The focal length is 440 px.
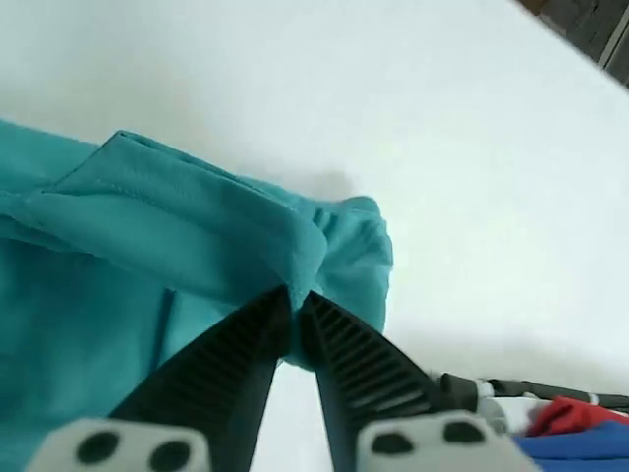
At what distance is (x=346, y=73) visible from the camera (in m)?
0.266

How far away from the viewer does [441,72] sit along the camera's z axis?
0.279m

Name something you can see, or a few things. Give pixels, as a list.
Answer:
- teal shirt [188,210]

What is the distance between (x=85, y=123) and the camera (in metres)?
0.230

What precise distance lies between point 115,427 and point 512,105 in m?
0.289

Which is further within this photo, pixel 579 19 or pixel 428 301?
pixel 579 19

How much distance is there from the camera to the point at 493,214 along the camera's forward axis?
276 millimetres

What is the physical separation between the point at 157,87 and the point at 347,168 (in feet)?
0.372

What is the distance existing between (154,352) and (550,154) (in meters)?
0.264

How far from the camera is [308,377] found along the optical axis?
0.789 feet

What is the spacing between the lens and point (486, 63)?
0.941 feet

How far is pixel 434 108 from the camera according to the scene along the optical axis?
0.276 meters

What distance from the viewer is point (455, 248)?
0.269 metres

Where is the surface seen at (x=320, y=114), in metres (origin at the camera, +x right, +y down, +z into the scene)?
(-0.002, -0.071, 0.260)

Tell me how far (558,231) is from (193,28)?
0.253 m

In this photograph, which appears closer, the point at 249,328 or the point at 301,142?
the point at 249,328

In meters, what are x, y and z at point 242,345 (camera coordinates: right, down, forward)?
(-0.020, 0.026, 0.106)
